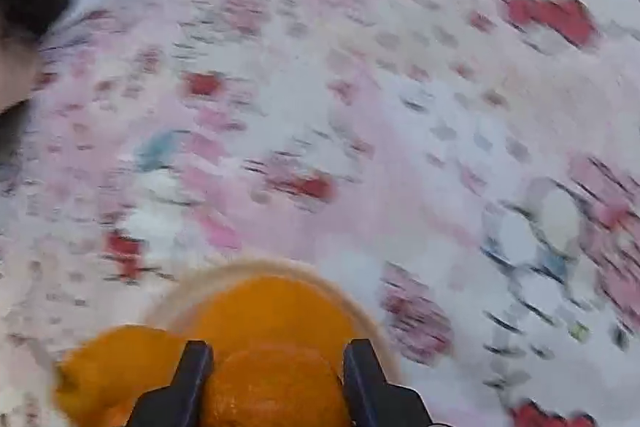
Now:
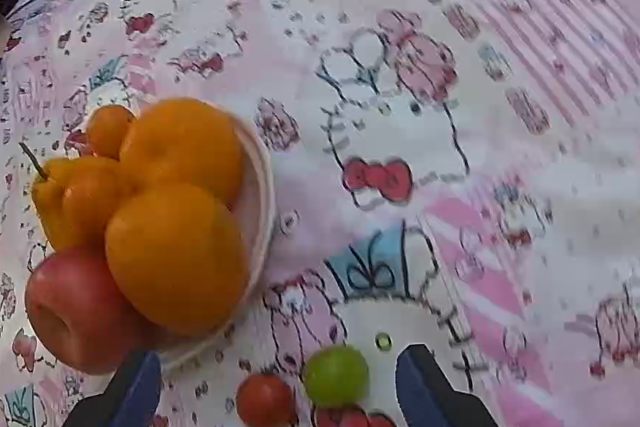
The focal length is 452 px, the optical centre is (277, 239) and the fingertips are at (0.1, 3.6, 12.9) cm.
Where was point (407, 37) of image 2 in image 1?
[621, 218]
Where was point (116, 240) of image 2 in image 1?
out of view
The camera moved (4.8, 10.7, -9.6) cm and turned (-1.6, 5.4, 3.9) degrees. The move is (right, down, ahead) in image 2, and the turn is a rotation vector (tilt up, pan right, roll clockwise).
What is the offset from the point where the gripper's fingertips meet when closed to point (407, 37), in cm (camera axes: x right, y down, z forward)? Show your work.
In image 1: (621, 218)
Lens distortion: too large to triangulate
Estimated depth ≈ 26.3 cm
Right of the camera ≈ 8.4 cm
Down from the camera ≈ -13.1 cm
Offset = (right, down, depth) − fingertips = (8.4, -13.1, 26.3) − (0.1, 3.6, 12.9) = (8.3, -16.7, 13.4) cm
Between the fingers? no
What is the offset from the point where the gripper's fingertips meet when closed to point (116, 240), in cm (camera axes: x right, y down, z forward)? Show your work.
In image 1: out of view, so can't triangulate
Estimated depth ≈ 22.2 cm
Right of the camera ≈ -8.3 cm
Down from the camera ≈ 0.1 cm
Offset = (right, down, depth) − fingertips = (-8.3, 0.1, 22.2) − (0.1, 3.6, 12.9) = (-8.4, -3.5, 9.3) cm
Between the fingers? no
